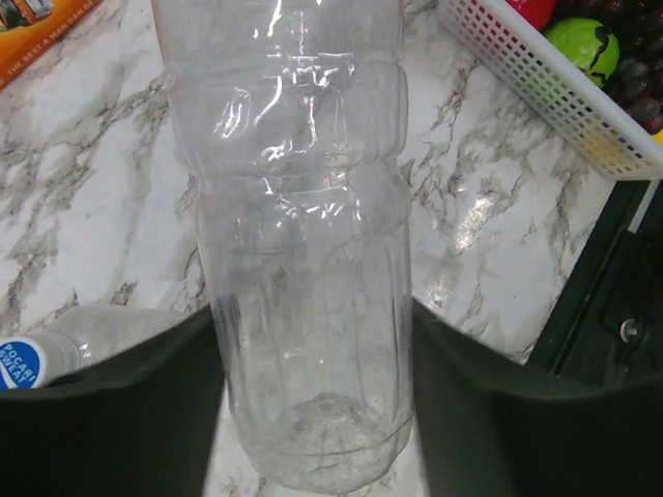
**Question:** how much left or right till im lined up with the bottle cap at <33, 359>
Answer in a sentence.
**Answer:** The sideways correction needed to align the end effector with the bottle cap at <33, 359> is 0.128 m to the left.

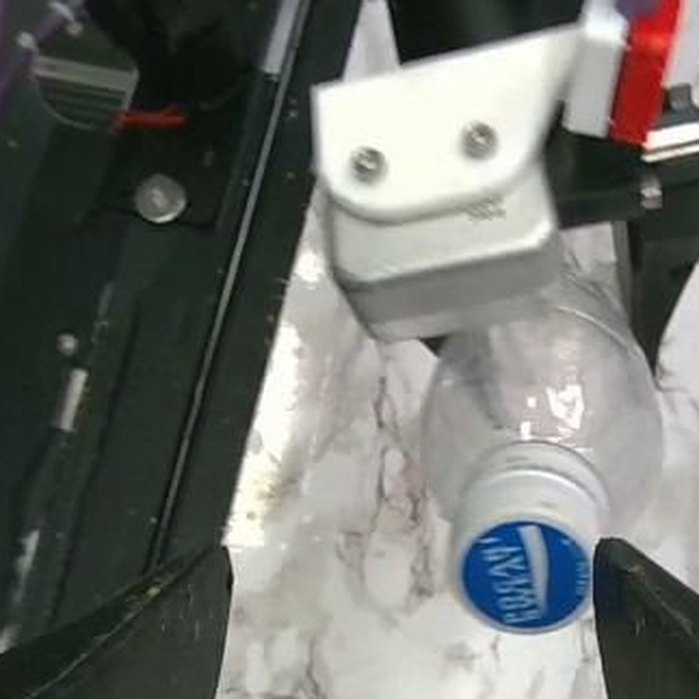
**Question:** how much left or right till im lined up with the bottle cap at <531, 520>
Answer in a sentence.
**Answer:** The sideways correction needed to align the end effector with the bottle cap at <531, 520> is 0.022 m to the right.

